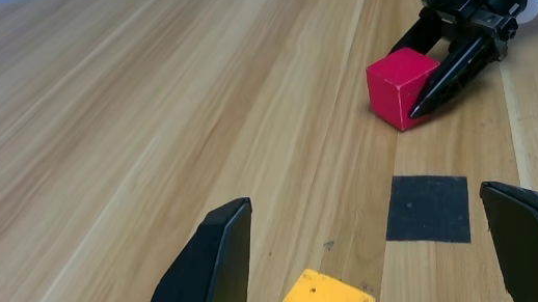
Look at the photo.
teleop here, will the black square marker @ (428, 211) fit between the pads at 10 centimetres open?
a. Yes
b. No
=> a
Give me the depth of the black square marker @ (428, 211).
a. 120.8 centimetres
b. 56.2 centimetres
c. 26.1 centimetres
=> c
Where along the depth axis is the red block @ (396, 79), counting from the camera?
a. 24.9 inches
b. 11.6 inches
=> b
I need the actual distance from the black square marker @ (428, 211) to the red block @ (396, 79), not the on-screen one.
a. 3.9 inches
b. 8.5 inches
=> a
